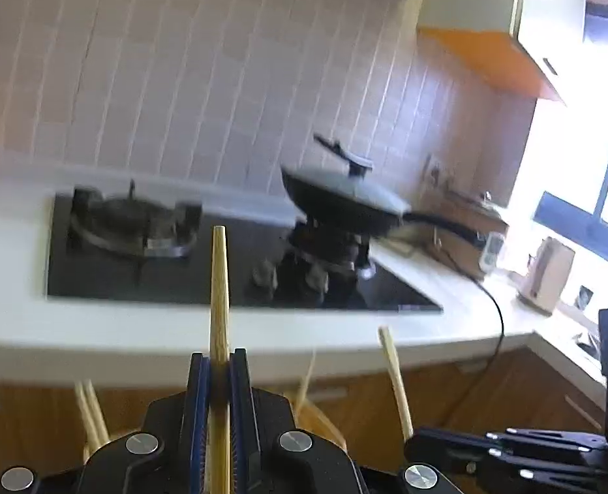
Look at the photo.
**Distance from point <464, 327> to the gas hob at pixel <156, 251> (mm)?**
Best guess: 600 millimeters.

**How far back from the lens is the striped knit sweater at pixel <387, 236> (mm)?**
This image doesn't seem to have a striped knit sweater in it.

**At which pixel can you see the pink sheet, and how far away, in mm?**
I can't see the pink sheet here.

**thin wooden chopstick visible?**
yes

**Where in the image can you see a lidded pan?**
<338, 206>

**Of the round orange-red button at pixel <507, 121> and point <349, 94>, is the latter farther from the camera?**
I can't find the round orange-red button in this picture.

